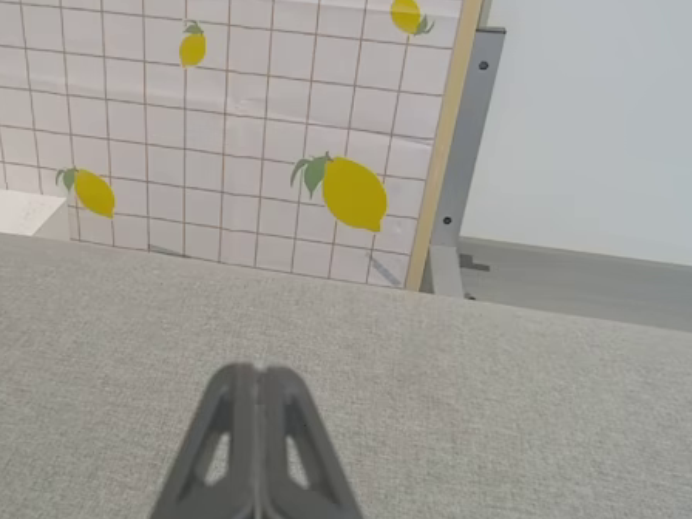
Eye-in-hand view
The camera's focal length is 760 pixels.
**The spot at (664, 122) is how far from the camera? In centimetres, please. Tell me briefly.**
Roughly 107.2 centimeters from the viewpoint.

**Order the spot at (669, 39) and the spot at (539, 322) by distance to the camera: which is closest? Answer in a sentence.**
The spot at (539, 322) is the nearer one.

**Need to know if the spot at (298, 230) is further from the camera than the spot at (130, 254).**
Yep.

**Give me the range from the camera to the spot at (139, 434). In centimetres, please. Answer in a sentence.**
The spot at (139, 434) sits about 30.2 centimeters away.

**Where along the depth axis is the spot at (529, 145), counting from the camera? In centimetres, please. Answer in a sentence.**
The depth is 109.6 centimeters.

